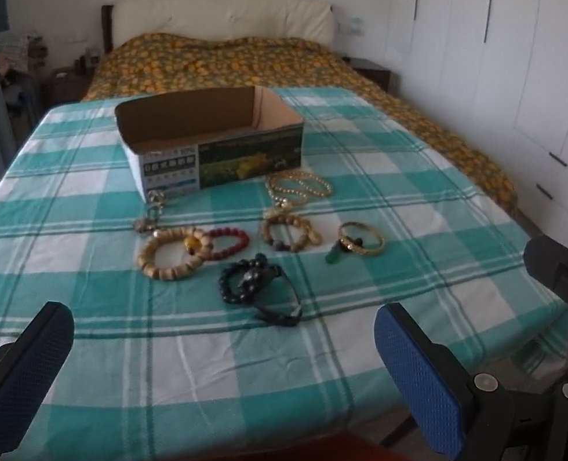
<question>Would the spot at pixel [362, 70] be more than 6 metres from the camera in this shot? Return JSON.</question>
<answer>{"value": false}</answer>
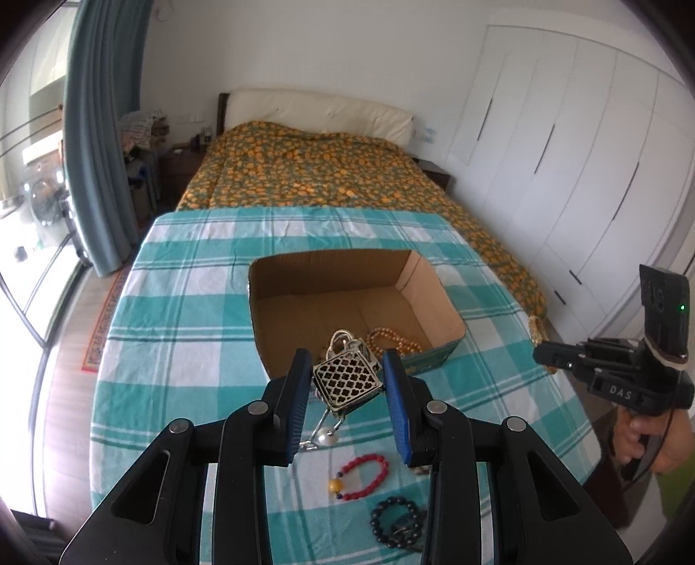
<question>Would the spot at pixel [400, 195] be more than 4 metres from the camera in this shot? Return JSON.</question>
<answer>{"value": false}</answer>
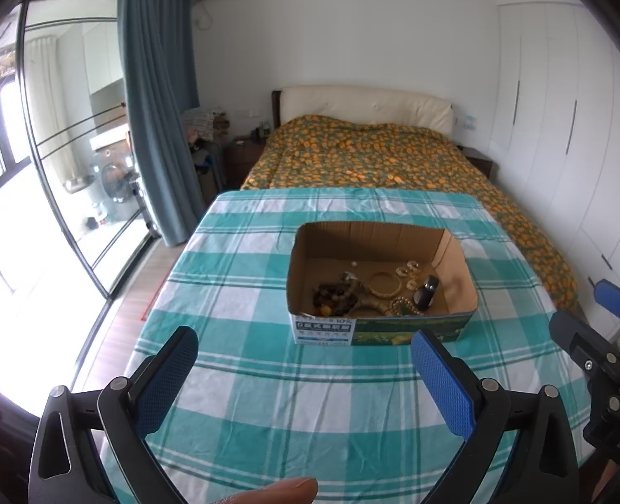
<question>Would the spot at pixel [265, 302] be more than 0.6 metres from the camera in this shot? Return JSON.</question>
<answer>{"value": false}</answer>
